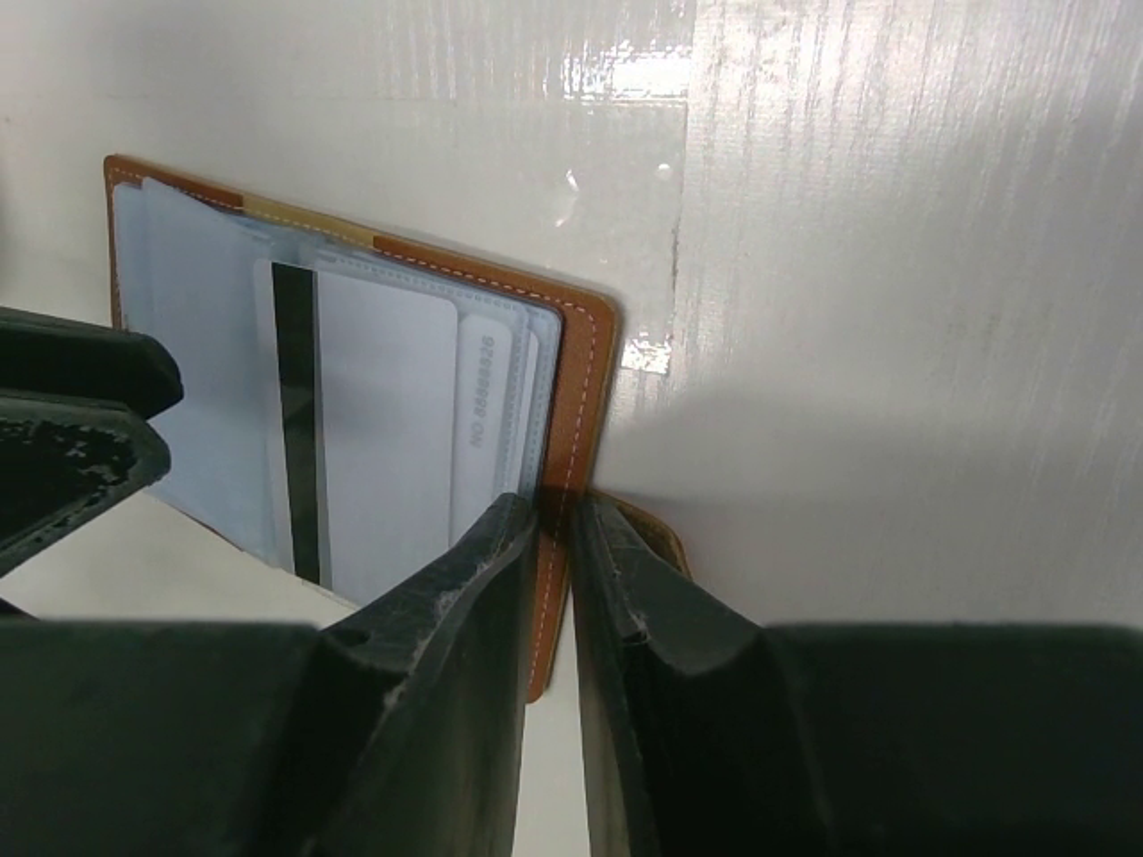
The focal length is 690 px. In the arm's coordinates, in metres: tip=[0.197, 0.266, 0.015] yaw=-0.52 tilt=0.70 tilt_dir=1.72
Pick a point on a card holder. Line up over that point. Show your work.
Card holder: at (554, 375)
Going straight down, the gripper lands at: (570, 500)
Gap right in the picture ≈ -0.001 m
Gap up in the picture ≈ 0.030 m
Picture right, in the arm's axes = (cos(yaw), sin(yaw)) = (cos(-0.52), sin(-0.52)) = (0.868, -0.497)
Picture up, in the arm's axes = (-sin(yaw), cos(yaw)) = (0.497, 0.868)
Move = gap right × picture right + gap up × picture up = -0.001 × (0.868, -0.497) + 0.030 × (0.497, 0.868) = (0.014, 0.027) m
New position = tip + move = (0.197, 0.266) + (0.014, 0.027) = (0.211, 0.293) m
Length of the move = √(0.014² + 0.027²) = 0.030 m
Lined up before moving (within 0.02 m)? 0.030 ≥ 0.02, so no
